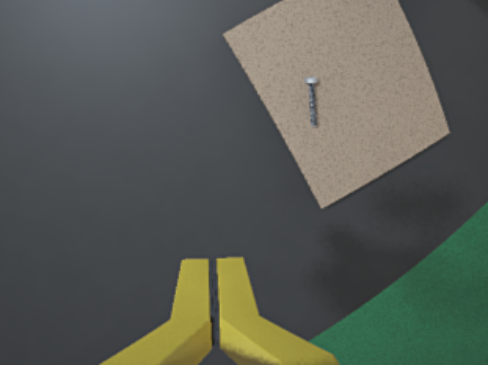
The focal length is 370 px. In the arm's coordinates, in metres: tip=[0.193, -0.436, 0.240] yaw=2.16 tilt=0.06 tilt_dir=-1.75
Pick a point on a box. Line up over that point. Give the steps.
Box: at (352, 72)
Going straight down, the gripper lands at: (217, 123)
Offset right in the picture ≈ 0.116 m
Offset up in the picture ≈ 0.049 m
Picture right, in the arm's axes = (cos(yaw), sin(yaw)) = (cos(2.16), sin(2.16)) = (-0.556, 0.831)
Picture up, in the arm's axes = (-sin(yaw), cos(yaw)) = (-0.831, -0.556)
Move = offset right * picture right + offset up * picture up = 0.116 * (-0.556, 0.831) + 0.049 * (-0.831, -0.556) = (-0.105, 0.069) m
New position = tip + move = (0.193, -0.436) + (-0.105, 0.069) = (0.088, -0.367) m
Length of the move = sqrt((-0.105)^2 + 0.069^2) = 0.126 m
Lined up already (within 0.02 m)? 0.126 >= 0.02, so no
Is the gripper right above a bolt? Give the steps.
Bolt: at (313, 99)
Going straight down, the gripper lands at: (217, 123)
Offset right in the picture ≈ 0.080 m
Offset up in the picture ≈ 0.027 m
Picture right, in the arm's axes = (cos(yaw), sin(yaw)) = (cos(2.16), sin(2.16)) = (-0.556, 0.831)
Picture up, in the arm's axes = (-sin(yaw), cos(yaw)) = (-0.831, -0.556)
Move = offset right * picture right + offset up * picture up = 0.080 * (-0.556, 0.831) + 0.027 * (-0.831, -0.556) = (-0.067, 0.051) m
New position = tip + move = (0.193, -0.436) + (-0.067, 0.051) = (0.126, -0.385) m
Length of the move = sqrt((-0.067)^2 + 0.051^2) = 0.084 m
Lined up (within 0.02 m)? 0.084 >= 0.02, so no
